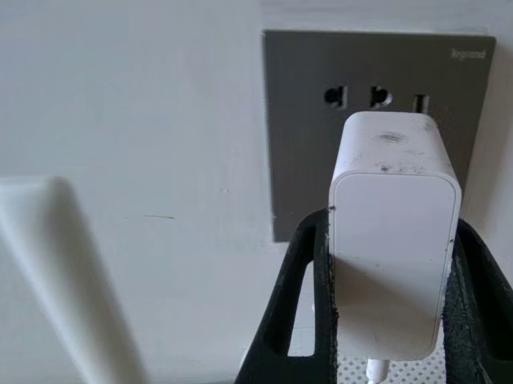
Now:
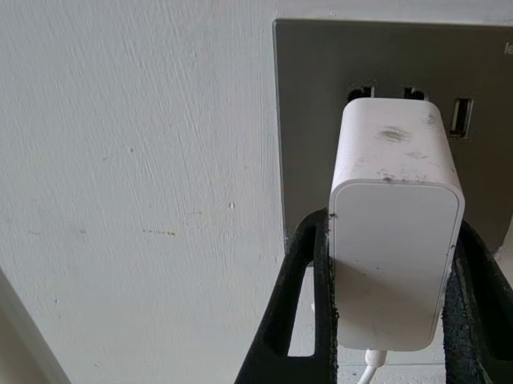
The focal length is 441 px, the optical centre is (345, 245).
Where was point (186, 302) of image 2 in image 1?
[183, 279]
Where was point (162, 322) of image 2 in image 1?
[161, 299]
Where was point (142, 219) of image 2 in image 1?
[144, 204]
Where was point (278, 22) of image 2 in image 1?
[266, 32]
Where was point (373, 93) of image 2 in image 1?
[346, 92]
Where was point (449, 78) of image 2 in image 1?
[408, 78]
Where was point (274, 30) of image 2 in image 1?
[264, 39]
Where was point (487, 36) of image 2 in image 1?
[438, 44]
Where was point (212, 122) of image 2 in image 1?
[208, 117]
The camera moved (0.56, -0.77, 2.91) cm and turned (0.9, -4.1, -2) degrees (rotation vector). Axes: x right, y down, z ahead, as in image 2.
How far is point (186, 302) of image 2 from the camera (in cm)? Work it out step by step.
Same point in image 1: (183, 279)
Lens distortion: small
Without the rotation = (183, 279) rotated by (-0.9, 4.1, 2) degrees = (217, 280)
Shift in x = 217 - 186 = 31 px
Pixels from centre = 217 - 345 = -128 px
Depth = (focal length * move right - pixels from centre * move ahead) / shift = (441 * 0.56 - (-128) * 2.91) / 31 = (246.96 - (-372.48)) / 31 = 619.44 / 31 = 20.0 cm
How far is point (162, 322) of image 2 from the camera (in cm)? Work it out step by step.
Same point in image 1: (161, 299)
Lens distortion: small
Without the rotation = (161, 299) rotated by (-0.9, 4.1, 2) degrees = (195, 299)
Shift in x = 195 - 162 = 33 px
Pixels from centre = 195 - 345 = -150 px
Depth = (focal length * move right - pixels from centre * move ahead) / shift = (441 * 0.56 - (-150) * 2.91) / 33 = (246.96 - (-436.5)) / 33 = 683.46 / 33 = 20.7 cm
